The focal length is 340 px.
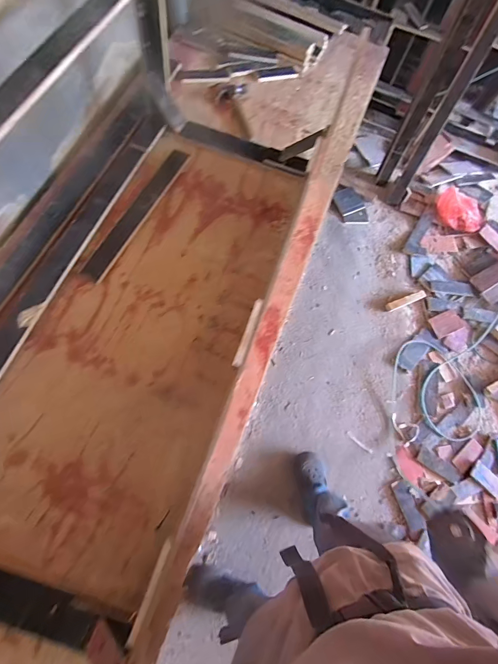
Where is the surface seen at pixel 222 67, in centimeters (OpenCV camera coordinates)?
(-10.0, -101.4, 131.2)

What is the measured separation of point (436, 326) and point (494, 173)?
1.179 metres

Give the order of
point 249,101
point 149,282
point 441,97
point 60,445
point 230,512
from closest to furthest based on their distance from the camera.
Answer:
point 60,445
point 149,282
point 249,101
point 230,512
point 441,97

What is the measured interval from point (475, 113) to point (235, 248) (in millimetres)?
1978

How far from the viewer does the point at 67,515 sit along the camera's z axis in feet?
2.394

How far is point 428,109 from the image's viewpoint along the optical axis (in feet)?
5.529

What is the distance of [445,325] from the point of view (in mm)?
1656

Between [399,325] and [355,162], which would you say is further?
[355,162]

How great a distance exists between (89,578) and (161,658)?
0.758 meters

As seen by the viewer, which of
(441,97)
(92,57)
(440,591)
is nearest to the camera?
(440,591)

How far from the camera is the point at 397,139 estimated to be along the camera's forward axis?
1826mm

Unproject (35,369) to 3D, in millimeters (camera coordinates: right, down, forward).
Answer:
(-513, 90, 824)

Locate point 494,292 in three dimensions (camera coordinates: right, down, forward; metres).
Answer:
(1.288, -0.205, 1.798)

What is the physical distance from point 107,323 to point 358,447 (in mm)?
1148

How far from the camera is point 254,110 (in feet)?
3.941

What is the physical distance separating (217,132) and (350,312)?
3.275 feet

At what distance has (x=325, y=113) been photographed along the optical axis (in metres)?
1.213

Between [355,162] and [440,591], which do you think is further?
[355,162]

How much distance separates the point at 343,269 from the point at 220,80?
0.996 meters

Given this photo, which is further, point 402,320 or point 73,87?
point 402,320

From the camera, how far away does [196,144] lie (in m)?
1.099

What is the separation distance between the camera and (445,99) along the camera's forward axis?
1551 mm

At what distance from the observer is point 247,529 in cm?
132.2
